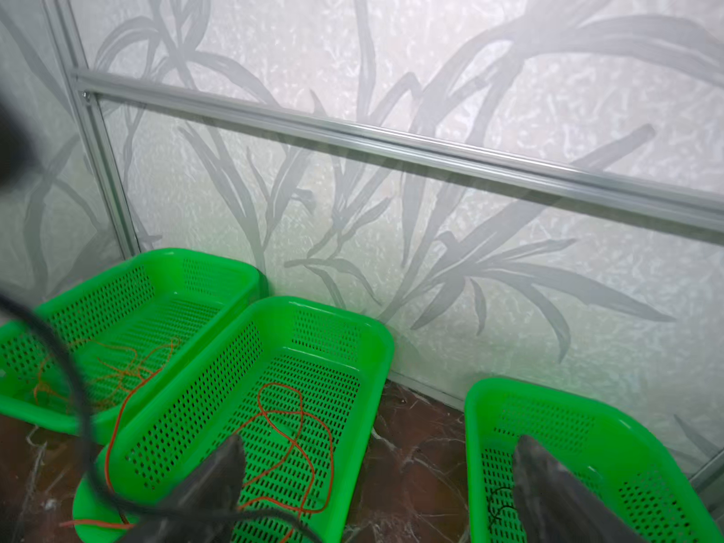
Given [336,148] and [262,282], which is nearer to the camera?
[336,148]

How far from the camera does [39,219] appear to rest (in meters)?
0.642

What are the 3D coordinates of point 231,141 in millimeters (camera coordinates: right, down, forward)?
(-231, -216, 556)

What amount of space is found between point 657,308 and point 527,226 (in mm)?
190

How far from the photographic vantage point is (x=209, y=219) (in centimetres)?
66.3

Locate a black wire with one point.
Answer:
(500, 505)

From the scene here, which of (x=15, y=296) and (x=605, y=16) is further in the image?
(x=15, y=296)

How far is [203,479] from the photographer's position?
0.075 metres

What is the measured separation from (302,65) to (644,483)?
2.344ft

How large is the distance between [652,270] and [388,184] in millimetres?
359

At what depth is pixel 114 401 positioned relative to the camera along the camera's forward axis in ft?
1.585

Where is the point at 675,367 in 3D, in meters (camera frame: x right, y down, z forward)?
(0.427, 0.122, 0.395)

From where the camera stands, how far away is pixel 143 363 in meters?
0.547

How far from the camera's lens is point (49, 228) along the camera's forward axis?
660 mm

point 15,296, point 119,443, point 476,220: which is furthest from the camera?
point 15,296

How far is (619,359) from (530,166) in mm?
303

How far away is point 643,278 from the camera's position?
37.2 cm

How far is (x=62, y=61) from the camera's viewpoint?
1.965 ft
